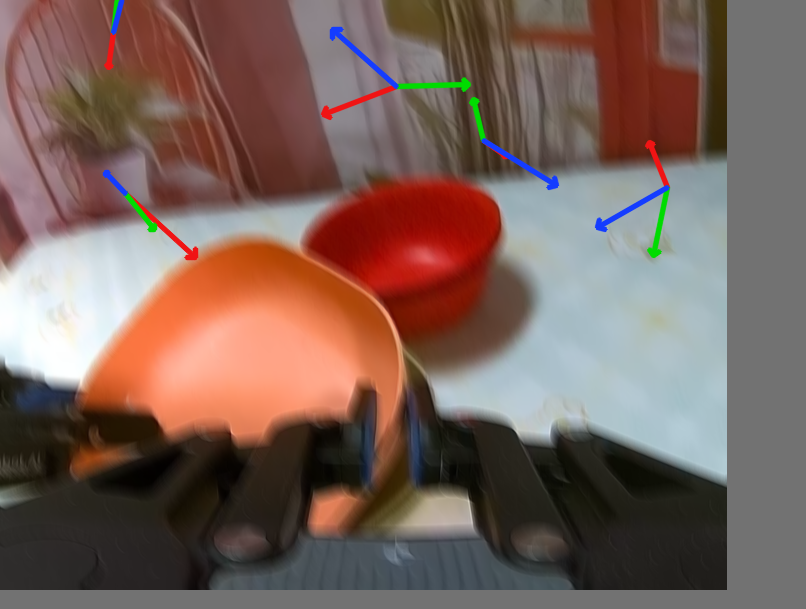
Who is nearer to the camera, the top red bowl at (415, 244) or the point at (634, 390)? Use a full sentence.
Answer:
Of the point at (634, 390) and the top red bowl at (415, 244), the one nearer the lens is the point at (634, 390).
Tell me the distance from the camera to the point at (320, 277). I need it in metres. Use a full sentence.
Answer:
From the lens, the point at (320, 277) is about 0.190 m away.
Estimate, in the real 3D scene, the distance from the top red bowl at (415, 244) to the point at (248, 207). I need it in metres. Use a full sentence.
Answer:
The Euclidean distance from the top red bowl at (415, 244) to the point at (248, 207) measures 0.226 m.
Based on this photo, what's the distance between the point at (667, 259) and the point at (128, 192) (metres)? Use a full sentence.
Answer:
A string stretched from the point at (667, 259) to the point at (128, 192) would measure 0.658 m.
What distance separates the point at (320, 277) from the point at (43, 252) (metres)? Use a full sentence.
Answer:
A string stretched from the point at (320, 277) to the point at (43, 252) would measure 0.625 m.
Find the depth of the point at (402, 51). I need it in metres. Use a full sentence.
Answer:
From where the picture was taken, the point at (402, 51) is about 0.455 m away.
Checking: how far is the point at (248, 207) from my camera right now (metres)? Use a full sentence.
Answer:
Seen from the camera, the point at (248, 207) lies at a depth of 0.510 m.
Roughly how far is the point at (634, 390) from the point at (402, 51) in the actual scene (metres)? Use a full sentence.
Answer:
The actual distance between the point at (634, 390) and the point at (402, 51) is close to 0.373 m.
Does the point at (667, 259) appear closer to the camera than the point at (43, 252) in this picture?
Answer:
yes
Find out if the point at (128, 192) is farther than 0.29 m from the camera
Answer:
yes
